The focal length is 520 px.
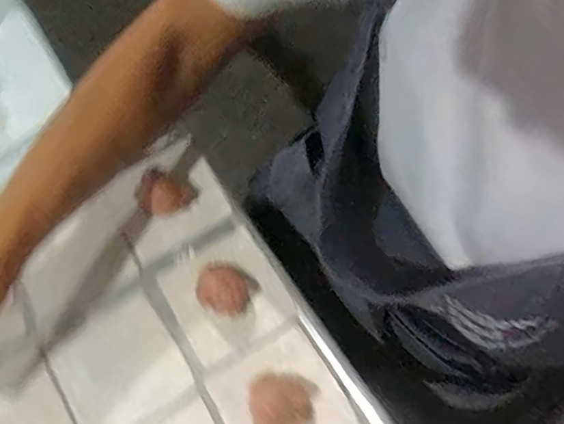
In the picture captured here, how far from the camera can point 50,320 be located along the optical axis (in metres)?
0.373

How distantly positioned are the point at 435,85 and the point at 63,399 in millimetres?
307

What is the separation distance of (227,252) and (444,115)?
196 mm

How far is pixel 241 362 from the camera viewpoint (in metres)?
0.358

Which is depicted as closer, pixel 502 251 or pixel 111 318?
pixel 502 251

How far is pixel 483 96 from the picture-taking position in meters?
0.239

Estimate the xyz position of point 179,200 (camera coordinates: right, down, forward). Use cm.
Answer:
(-7.9, -0.9, 40.1)

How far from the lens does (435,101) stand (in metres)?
0.268

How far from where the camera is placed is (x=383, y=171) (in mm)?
321

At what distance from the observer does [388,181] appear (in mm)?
322

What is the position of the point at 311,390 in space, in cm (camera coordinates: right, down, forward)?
(1.9, 11.9, 34.8)

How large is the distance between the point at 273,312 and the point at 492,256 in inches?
6.63

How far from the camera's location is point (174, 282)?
386mm

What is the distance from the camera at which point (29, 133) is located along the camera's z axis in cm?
45.0

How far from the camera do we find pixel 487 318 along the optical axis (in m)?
0.257

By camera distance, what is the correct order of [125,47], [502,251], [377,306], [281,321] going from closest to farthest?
[502,251] → [125,47] → [281,321] → [377,306]

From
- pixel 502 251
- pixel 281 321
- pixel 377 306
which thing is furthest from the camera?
pixel 377 306

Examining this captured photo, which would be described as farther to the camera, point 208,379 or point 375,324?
point 375,324

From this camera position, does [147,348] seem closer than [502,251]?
No

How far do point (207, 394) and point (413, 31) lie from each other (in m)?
0.259

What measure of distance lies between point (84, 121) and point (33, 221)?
0.069m

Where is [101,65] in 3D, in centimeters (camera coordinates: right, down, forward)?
(-11.8, -9.5, 33.8)

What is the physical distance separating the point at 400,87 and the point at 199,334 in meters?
0.217
